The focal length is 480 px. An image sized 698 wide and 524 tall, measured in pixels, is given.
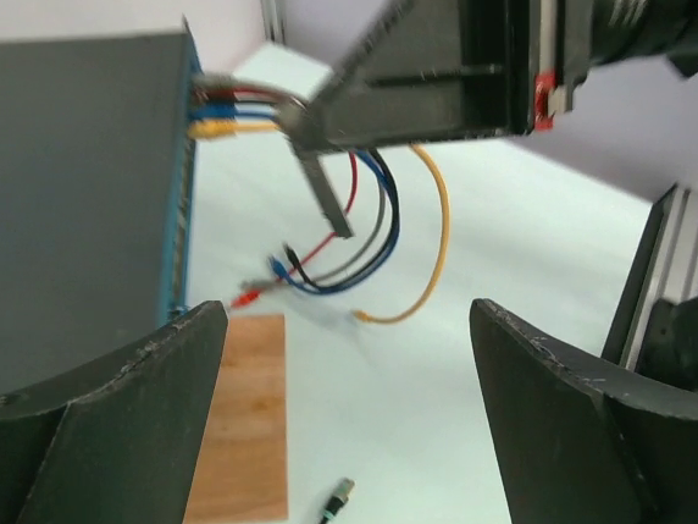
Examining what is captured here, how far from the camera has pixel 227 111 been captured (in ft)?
1.196

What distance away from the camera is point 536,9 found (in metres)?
0.149

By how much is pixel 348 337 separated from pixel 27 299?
1.230 ft

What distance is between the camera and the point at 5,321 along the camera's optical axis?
0.250 m

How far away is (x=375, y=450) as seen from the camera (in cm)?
51.7

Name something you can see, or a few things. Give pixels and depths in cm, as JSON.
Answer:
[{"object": "plug", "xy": [343, 489], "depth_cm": 49.3}]

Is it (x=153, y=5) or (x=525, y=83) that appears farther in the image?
(x=153, y=5)

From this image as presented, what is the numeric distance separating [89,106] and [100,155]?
0.049 meters

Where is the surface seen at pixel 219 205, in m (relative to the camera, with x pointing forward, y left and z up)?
(0.674, 0.184, 0.080)

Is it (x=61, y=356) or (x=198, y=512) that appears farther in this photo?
(x=198, y=512)

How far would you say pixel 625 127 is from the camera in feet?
2.242

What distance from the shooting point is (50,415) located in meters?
0.067

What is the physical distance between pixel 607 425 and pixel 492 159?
71.1 cm

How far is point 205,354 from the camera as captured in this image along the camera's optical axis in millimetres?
132

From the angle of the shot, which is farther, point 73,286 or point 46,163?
point 46,163

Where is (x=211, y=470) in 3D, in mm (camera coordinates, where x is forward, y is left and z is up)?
(495, 142, -216)

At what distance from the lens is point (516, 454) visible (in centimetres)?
11.0

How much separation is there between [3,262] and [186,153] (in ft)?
0.411
